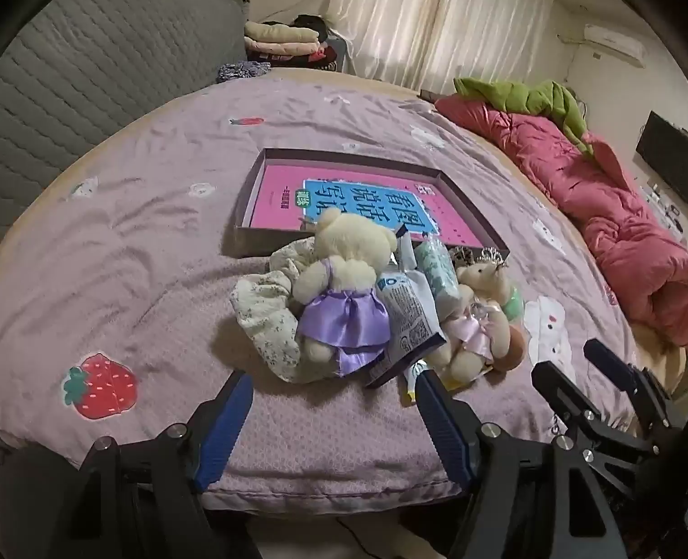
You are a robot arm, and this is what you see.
The surface at <265, 457> sits fifteen centimetres from the camera.
A straight line from the surface at <477, 433> to the surface at <188, 332> would be twenty-one centimetres long.
The distance from the camera to the surface at <272, 134> comes out to fifty centimetres.
